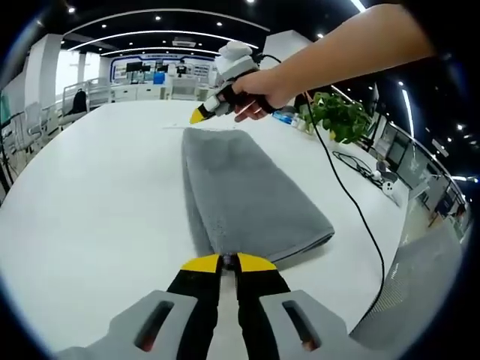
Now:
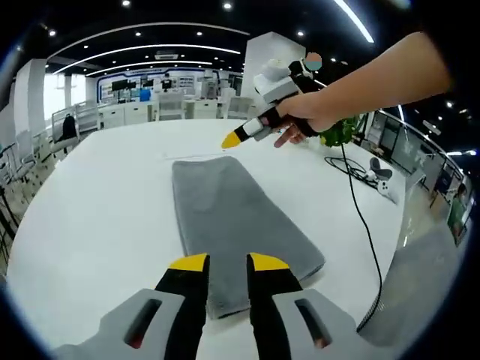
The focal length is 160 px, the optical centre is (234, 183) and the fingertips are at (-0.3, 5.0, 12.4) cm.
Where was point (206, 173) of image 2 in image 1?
[218, 139]
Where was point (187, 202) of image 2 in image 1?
[198, 161]
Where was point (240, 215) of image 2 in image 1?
[248, 176]
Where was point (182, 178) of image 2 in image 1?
[194, 140]
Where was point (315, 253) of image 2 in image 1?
[322, 221]
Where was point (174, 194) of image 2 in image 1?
[184, 155]
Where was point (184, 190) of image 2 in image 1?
[196, 151]
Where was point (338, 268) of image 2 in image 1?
[343, 252]
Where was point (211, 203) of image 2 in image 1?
[221, 164]
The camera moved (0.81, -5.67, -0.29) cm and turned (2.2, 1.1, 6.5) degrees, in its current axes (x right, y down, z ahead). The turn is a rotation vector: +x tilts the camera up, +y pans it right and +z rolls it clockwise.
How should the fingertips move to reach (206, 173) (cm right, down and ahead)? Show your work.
Same point in image 1: (218, 139)
Lens distortion: small
Without the rotation = (218, 139) rotated by (-2.2, -1.1, -6.5) degrees = (211, 148)
Shift in y = 148 - 173 = -25 px
Pixels from centre = 148 - 183 = -35 px
Depth = (focal length * move down - pixels from centre * move ahead) / shift = (160 * (-5.67) - (-35) * (-0.29)) / (-25) = (-907.2 - 10.15) / (-25) = -917.35 / (-25) = 36.7 cm
Right of the camera = (x - centre x) * depth / focal length = (206 - 234) * 36.7 / 160 = -6.4 cm
Down from the camera = (y - centre y) * depth / focal length = (173 - 183) * 36.7 / 160 = -2.3 cm
Offset = (right, down, depth) - fingertips = (-6.4, -2.3, 36.7) - (-0.3, 5.0, 12.4) = (-6.1, -7.3, 24.3) cm
Between the fingers? no
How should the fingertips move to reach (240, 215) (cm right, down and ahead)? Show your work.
Same point in image 1: (248, 176)
Lens distortion: small
Without the rotation = (248, 176) rotated by (-2.2, -1.1, -6.5) degrees = (244, 181)
Shift in y = 181 - 215 = -34 px
Pixels from centre = 181 - 183 = -2 px
Depth = (focal length * move down - pixels from centre * move ahead) / shift = (160 * (-5.67) - (-2) * (-0.29)) / (-34) = (-907.2 - 0.58) / (-34) = -907.78 / (-34) = 26.7 cm
Right of the camera ≈ 1.0 cm
Down from the camera ≈ 5.5 cm
Offset = (right, down, depth) - fingertips = (1.0, 5.5, 26.7) - (-0.3, 5.0, 12.4) = (1.3, 0.5, 14.3) cm
Between the fingers? no
